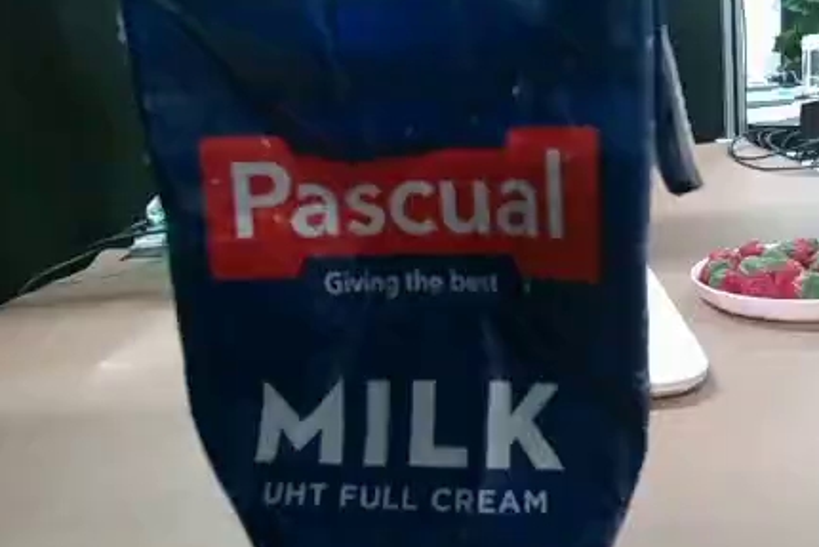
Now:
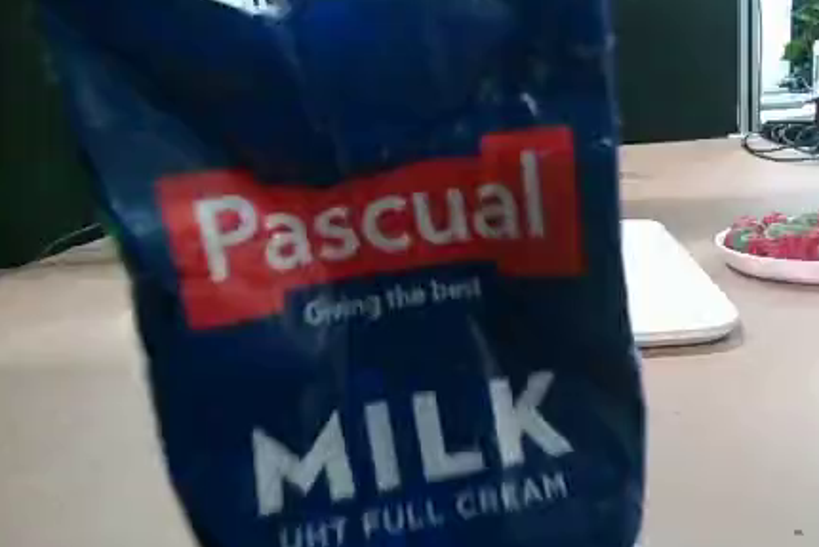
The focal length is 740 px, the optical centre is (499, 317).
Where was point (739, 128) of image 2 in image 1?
[726, 131]
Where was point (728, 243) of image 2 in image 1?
[704, 277]
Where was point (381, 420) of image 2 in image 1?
moved
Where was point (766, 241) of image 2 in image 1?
[742, 275]
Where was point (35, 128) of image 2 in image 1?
[13, 163]
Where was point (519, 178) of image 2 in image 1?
moved
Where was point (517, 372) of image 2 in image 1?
moved
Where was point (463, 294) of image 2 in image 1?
moved
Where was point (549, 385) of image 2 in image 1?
moved
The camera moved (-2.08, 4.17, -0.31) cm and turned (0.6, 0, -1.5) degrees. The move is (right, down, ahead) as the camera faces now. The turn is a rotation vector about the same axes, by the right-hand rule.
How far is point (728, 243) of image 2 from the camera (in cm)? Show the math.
Same point in image 1: (704, 277)
Lens distortion: small
Corrected for the turn = (704, 277) rotated by (-0.6, 0, 1.5) degrees = (705, 290)
Disparity in y = 290 - 243 = 47 px
Pixels from centre = 290 - 317 = -27 px
Depth = (focal length * move down - pixels from centre * move ahead) / disparity = (740 * 4.17 - (-27) * (-0.31)) / 47 = (3085.8 - 8.37) / 47 = 3077.43 / 47 = 65.5 cm
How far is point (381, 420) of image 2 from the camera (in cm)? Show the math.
Same point in image 1: it moved, so can't triangulate
Depth by eye ≈ 10.2 cm
